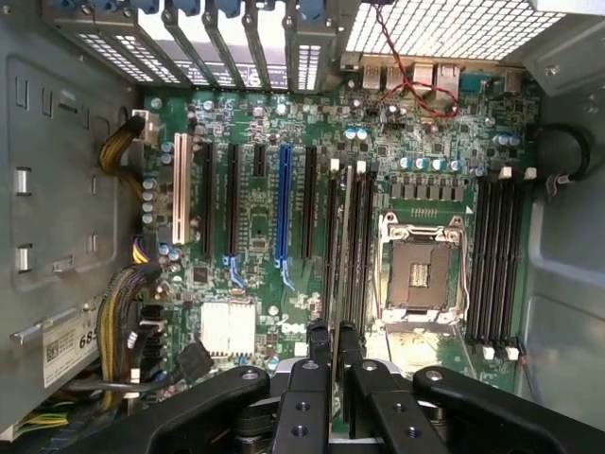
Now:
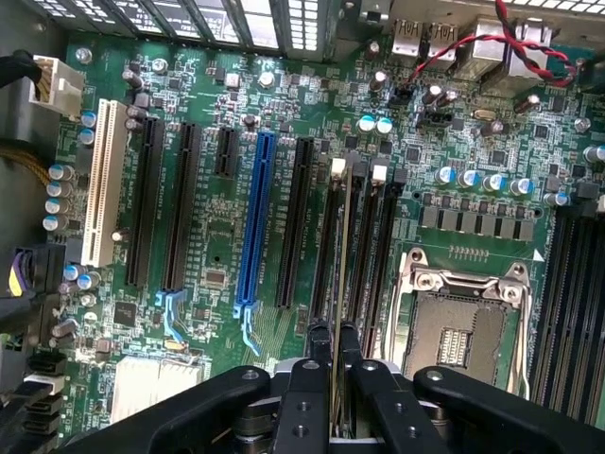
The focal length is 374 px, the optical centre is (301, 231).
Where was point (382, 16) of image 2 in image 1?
[354, 67]
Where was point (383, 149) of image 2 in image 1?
[362, 149]
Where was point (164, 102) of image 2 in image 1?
[213, 130]
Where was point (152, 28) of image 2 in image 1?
[201, 81]
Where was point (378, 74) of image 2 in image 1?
[355, 101]
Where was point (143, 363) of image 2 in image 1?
[217, 305]
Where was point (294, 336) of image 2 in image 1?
[315, 278]
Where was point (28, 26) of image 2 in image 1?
[124, 90]
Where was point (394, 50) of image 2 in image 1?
[364, 85]
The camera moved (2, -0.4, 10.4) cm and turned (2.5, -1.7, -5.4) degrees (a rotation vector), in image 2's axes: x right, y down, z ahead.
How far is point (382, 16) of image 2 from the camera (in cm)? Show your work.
Same point in image 1: (354, 67)
Lens distortion: small
With the camera's turn undone = (354, 67) rotated by (-2.5, 1.7, 5.4) degrees = (379, 91)
Parallax in y = 91 − 16 = 75 px
Pixels from centre = 91 − 231 = -140 px
Depth = (focal length × move down − pixels from centre × move ahead) ÷ parallax = (374 × (-0.4) − (-140) × 10.4) ÷ 75 = (-149.6 − (-1456)) ÷ 75 = 1306.4 ÷ 75 = 17.4 cm
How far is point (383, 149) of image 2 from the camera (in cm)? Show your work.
Same point in image 1: (362, 149)
Lens distortion: small
With the camera's turn undone = (362, 149) rotated by (-2.5, 1.7, 5.4) degrees = (380, 172)
Parallax in y = 172 − 149 = 23 px
Pixels from centre = 172 − 231 = -59 px
Depth = (focal length × move down − pixels from centre × move ahead) ÷ parallax = (374 × (-0.4) − (-59) × 10.4) ÷ 23 = (-149.6 − (-613.6)) ÷ 23 = 464 ÷ 23 = 20.2 cm
